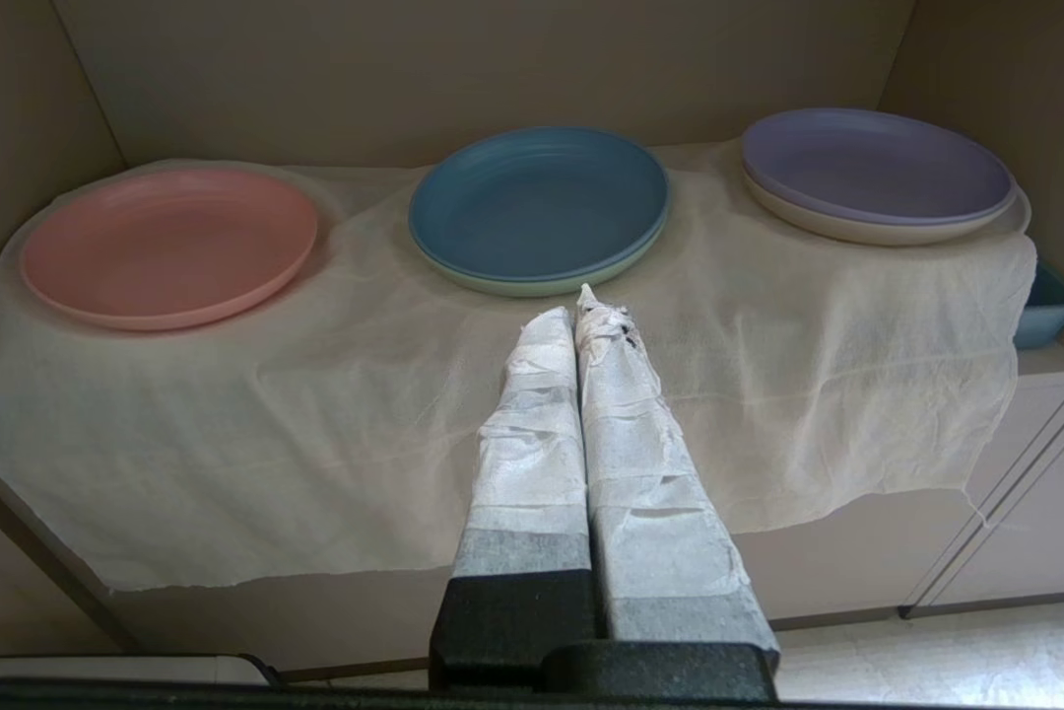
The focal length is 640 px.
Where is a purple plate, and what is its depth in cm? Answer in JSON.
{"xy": [867, 166], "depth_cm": 52.5}
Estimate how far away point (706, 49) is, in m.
0.611
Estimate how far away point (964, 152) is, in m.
0.511
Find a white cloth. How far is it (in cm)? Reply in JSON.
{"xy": [240, 450], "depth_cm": 42.9}
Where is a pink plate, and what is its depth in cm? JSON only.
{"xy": [175, 245], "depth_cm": 49.1}
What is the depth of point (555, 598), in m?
0.071
